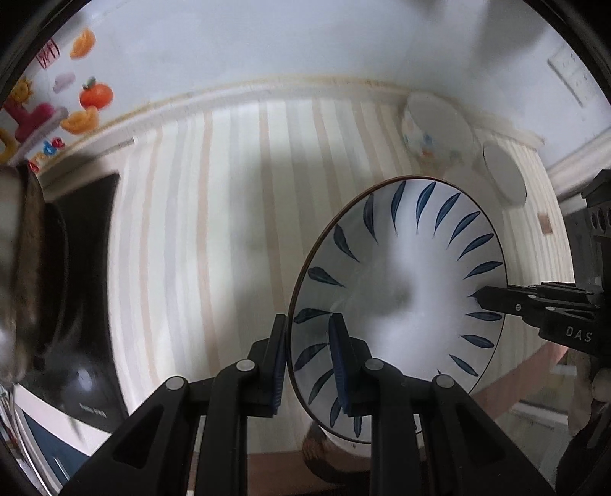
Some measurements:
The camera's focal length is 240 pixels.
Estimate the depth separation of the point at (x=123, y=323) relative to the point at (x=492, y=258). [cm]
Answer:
8 centimeters.
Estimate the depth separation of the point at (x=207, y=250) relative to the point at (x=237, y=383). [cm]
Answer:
18 centimeters.
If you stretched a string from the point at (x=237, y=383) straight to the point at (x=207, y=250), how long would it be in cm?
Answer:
21 centimeters.
